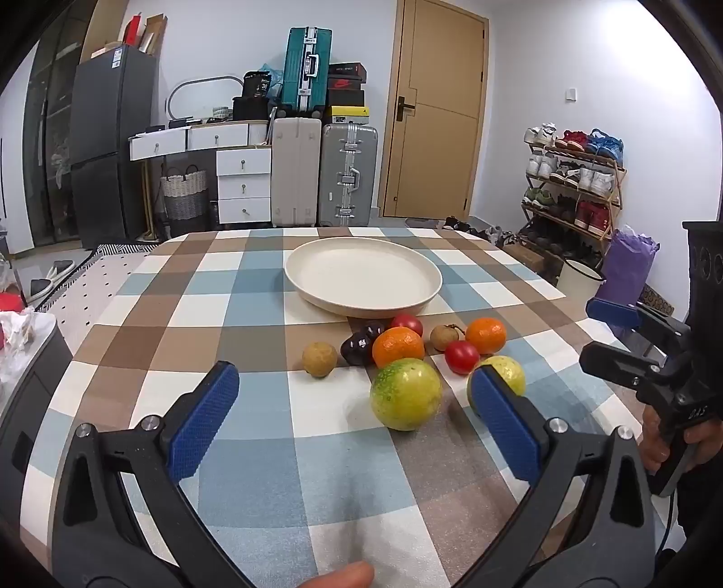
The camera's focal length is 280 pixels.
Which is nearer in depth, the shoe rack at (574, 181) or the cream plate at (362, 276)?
the cream plate

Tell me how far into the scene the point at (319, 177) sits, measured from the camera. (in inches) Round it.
79 inches

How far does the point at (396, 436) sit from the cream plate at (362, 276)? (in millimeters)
297 millimeters

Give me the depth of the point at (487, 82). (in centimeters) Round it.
229 centimeters

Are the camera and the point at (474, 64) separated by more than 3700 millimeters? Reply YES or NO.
NO

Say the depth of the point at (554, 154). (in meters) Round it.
1.64 meters

